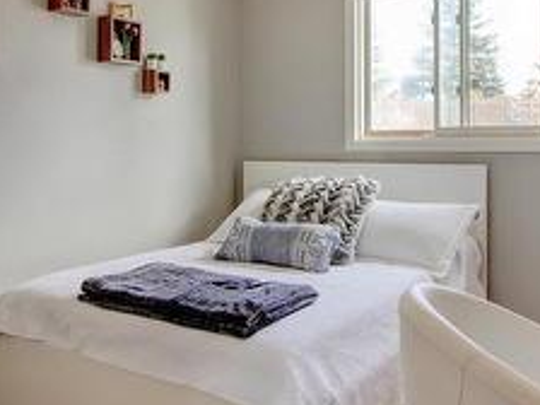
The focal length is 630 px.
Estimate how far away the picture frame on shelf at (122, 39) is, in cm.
328.3
